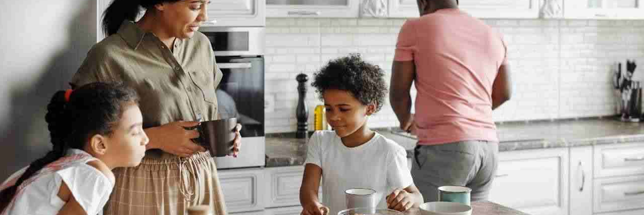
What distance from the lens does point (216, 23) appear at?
3.29 m

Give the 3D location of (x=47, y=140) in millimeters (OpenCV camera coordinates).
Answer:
(-949, 113, 2848)

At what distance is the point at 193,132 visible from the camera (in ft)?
6.87

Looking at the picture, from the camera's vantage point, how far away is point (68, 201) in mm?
1580

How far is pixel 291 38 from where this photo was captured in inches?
156

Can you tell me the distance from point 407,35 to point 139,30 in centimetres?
102

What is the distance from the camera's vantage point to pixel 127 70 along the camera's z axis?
7.09ft

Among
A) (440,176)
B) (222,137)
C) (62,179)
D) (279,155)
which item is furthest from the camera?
(279,155)

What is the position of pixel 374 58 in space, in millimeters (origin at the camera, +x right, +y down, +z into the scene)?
(259, -243, 4151)

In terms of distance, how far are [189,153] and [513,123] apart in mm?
2722

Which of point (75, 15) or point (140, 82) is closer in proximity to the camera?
point (140, 82)

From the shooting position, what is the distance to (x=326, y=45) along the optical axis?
403 centimetres

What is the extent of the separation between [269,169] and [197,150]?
50.1 inches

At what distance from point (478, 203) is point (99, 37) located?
1474mm

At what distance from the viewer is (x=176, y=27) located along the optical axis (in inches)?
85.9

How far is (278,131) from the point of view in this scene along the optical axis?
157 inches

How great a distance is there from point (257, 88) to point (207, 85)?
1.04 m

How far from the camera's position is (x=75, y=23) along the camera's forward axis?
2.85 meters

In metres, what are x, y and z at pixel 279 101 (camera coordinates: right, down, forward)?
(-0.21, -0.03, 3.97)

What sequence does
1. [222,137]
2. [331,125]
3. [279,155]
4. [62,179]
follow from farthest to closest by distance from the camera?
[279,155]
[331,125]
[222,137]
[62,179]

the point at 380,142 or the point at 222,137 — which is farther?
the point at 380,142

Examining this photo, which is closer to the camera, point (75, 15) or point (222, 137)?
point (222, 137)

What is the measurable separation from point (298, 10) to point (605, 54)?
2.02 metres
